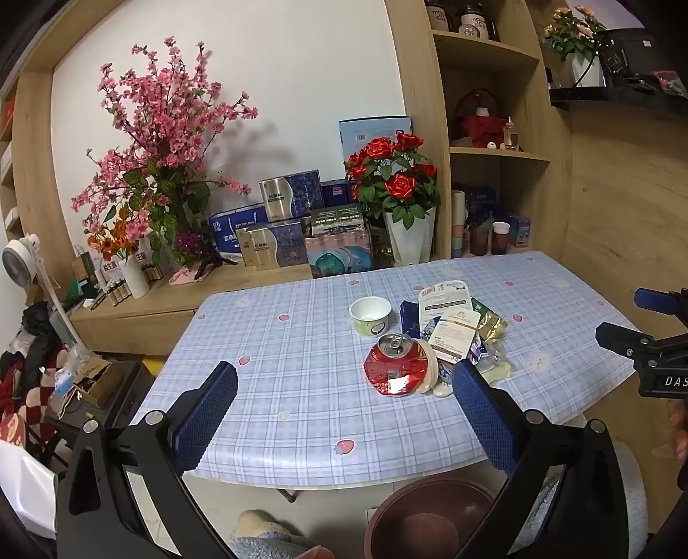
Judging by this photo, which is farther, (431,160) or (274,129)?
(274,129)

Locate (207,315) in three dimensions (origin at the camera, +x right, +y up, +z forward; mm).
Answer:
(-392, -88, 702)

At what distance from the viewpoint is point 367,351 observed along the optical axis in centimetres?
51.1

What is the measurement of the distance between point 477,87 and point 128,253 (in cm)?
165.4

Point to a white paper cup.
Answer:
[370,315]

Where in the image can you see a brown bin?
(430, 520)

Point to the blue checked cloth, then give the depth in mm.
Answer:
[301,387], 449 mm

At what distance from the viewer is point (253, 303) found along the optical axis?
730mm

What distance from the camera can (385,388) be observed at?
403 millimetres

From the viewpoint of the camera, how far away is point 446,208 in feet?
2.378

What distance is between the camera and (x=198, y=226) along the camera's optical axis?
0.996 meters

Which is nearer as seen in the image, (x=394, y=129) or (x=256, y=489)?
(x=256, y=489)

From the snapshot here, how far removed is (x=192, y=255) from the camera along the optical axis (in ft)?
3.365

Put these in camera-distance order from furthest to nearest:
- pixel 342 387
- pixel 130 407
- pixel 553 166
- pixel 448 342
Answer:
pixel 130 407, pixel 553 166, pixel 342 387, pixel 448 342

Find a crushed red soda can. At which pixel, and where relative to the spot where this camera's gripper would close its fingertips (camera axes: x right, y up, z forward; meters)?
(395, 365), offset (0.077, -0.080, 0.236)

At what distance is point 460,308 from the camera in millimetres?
476

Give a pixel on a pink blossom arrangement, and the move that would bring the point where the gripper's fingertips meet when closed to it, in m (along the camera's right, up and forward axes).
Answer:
(164, 141), offset (-0.660, 0.569, 0.578)

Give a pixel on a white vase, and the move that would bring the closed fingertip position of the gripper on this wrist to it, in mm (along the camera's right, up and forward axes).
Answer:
(410, 240), offset (214, 175, 665)

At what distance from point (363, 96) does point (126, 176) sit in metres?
0.970

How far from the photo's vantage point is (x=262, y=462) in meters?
0.320

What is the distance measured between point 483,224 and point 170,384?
122.9cm

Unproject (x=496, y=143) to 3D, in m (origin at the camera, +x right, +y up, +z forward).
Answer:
(0.572, 0.526, 0.755)
